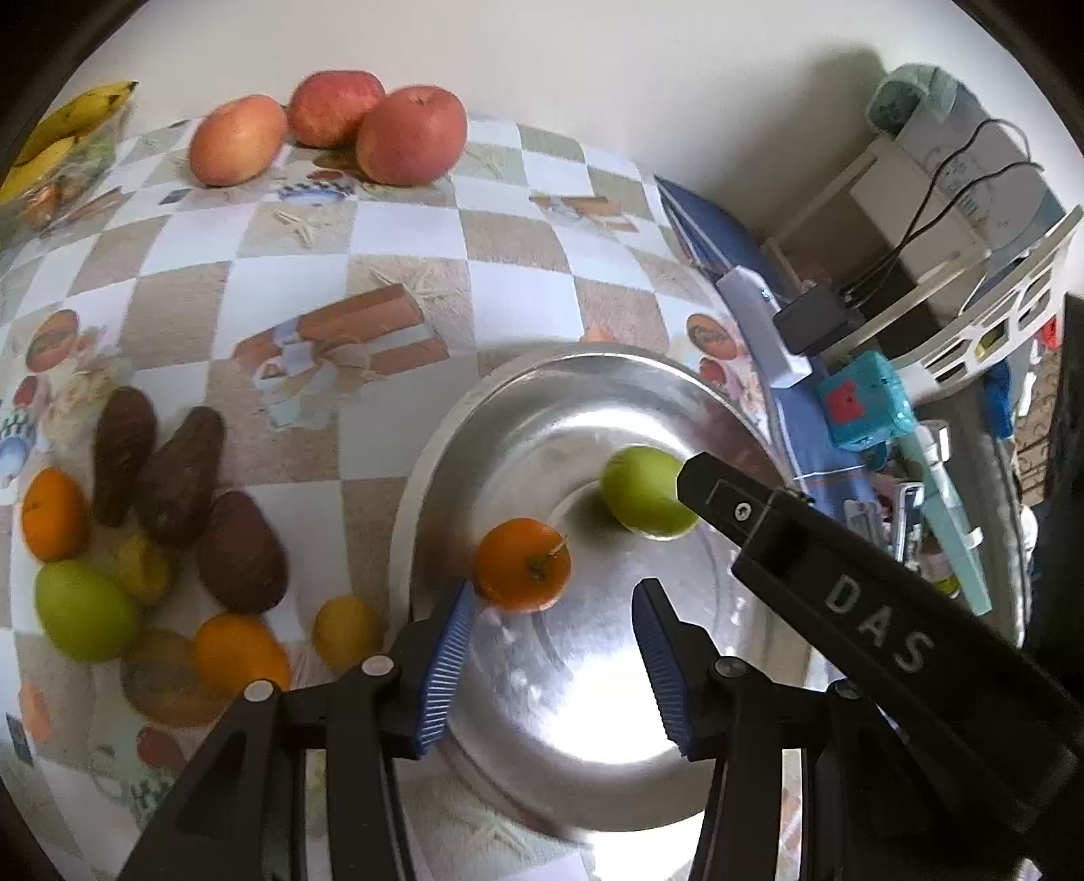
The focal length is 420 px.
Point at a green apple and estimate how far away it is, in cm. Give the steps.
Location: (644, 490)
Opposite edges: (633, 445), (658, 539)
Span in the image = sqrt((658 - 633)^2 + (539 - 445)^2) = 97 px
Real span ≈ 4.2 cm
Distance from the camera = focal length * real span / span in the image = 420 * 4.2 / 97 = 18.2 cm
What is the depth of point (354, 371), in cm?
16.6
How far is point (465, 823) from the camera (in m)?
0.121
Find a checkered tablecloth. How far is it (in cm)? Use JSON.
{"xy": [407, 231], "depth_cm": 19.9}
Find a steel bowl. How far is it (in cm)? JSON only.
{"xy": [434, 475], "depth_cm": 13.7}
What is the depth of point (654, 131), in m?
0.335
